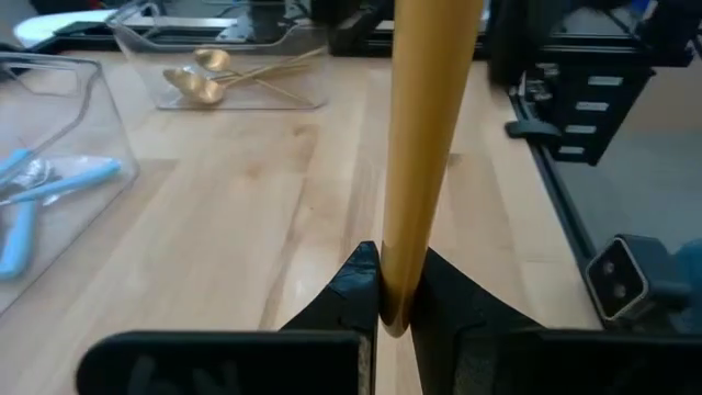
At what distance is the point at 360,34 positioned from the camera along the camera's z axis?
22.23 inches

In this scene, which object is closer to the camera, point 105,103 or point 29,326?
point 29,326

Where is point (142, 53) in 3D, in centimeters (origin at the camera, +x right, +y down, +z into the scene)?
(-25.4, -17.7, 42.2)

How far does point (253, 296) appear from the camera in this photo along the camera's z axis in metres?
0.264

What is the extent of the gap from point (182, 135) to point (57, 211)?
0.147 metres

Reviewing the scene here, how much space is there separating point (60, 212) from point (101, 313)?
0.449ft

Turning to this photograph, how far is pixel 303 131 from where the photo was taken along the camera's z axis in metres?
0.426

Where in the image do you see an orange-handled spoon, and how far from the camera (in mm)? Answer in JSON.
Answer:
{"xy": [422, 154], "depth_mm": 62}

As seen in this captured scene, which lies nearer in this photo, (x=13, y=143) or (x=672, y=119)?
(x=13, y=143)

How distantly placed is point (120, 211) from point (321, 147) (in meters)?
0.208

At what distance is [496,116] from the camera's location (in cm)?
45.2

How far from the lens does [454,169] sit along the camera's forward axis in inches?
14.64

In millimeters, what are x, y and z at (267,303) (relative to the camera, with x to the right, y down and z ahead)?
(-64, 75, 260)

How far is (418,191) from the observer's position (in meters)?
0.066

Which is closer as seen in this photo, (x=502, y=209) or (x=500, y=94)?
(x=502, y=209)

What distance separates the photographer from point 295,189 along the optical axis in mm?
351

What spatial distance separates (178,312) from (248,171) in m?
0.161

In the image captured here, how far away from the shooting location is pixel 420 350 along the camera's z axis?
0.083m
